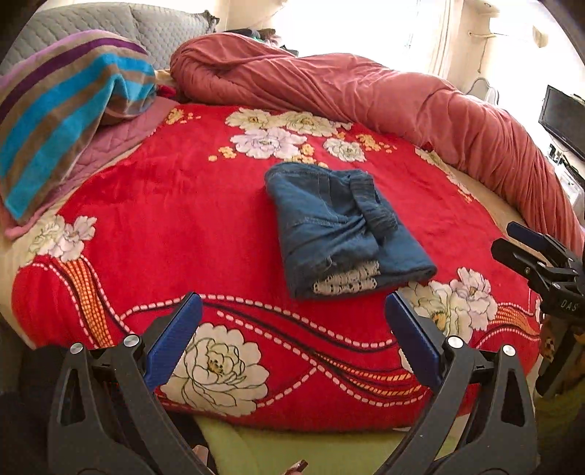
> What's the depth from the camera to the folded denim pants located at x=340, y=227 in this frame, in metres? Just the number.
0.213
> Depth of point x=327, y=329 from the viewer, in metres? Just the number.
0.188
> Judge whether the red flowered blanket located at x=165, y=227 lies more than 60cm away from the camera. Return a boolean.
false
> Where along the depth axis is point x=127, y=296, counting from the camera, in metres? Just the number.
0.171
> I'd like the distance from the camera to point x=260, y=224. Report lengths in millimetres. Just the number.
275
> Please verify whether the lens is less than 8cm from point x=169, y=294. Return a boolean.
false
